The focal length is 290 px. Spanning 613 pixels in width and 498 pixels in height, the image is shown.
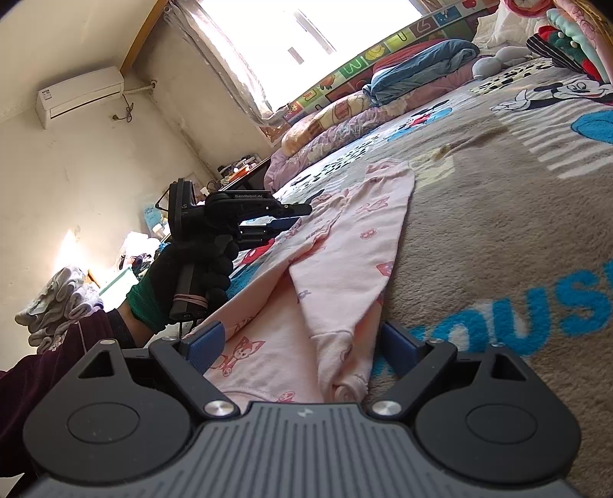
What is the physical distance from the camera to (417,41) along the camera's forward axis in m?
1.159

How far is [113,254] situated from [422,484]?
2074mm

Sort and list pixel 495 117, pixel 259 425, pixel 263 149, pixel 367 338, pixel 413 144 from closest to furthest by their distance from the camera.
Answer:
pixel 259 425 < pixel 367 338 < pixel 495 117 < pixel 413 144 < pixel 263 149

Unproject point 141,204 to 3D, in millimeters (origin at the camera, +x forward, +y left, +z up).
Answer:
(1884, 1221, 409)

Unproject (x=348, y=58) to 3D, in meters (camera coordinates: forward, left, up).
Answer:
(1.405, -0.275, 1.214)

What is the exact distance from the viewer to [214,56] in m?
1.566

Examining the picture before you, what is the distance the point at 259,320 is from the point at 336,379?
141mm

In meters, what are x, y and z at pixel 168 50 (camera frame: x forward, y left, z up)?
(1.798, 1.176, 1.819)

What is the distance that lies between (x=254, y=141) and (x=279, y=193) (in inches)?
42.97

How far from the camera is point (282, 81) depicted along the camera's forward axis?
1.708 m

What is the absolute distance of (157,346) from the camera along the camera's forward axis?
0.258 feet

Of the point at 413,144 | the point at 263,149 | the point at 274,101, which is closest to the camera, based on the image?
the point at 413,144

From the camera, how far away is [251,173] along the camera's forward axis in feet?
6.649

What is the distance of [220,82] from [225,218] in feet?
6.589

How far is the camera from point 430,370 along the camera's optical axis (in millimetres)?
69

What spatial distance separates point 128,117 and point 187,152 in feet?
2.210

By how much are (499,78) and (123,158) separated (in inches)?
93.65

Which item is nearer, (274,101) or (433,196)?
(433,196)

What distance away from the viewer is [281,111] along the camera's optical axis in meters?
1.695

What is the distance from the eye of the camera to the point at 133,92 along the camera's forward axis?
1983mm

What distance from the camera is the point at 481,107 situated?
14.67 inches

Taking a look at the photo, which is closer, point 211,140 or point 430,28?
point 430,28

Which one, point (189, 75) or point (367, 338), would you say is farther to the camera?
point (189, 75)
